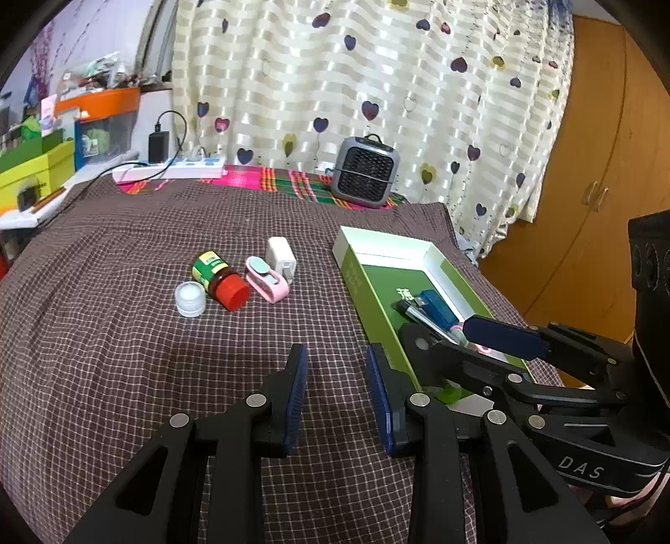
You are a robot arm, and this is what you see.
Camera distance of the spot at pixel (382, 262) in m? Round it. Return JSON.
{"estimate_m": 0.33}
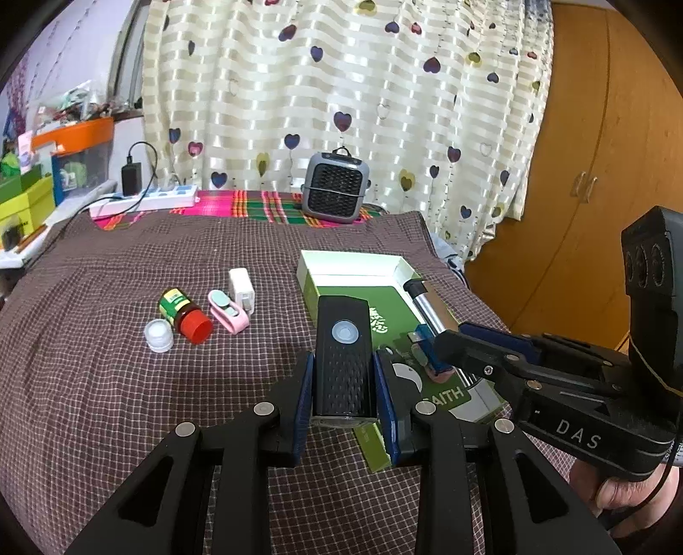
Camera distance of the pink clip at pixel (227, 315) in m? Round it. Return JSON.
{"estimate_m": 0.22}
